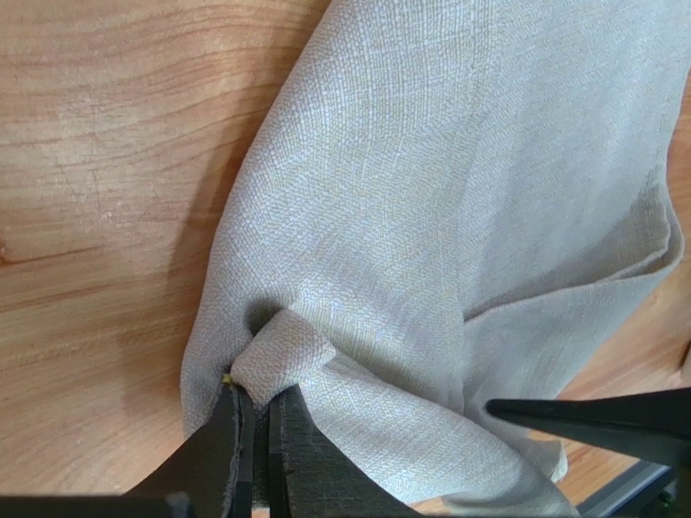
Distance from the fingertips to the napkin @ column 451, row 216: 4 in.
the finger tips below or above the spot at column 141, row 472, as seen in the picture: Above.
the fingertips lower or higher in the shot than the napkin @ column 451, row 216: Lower.
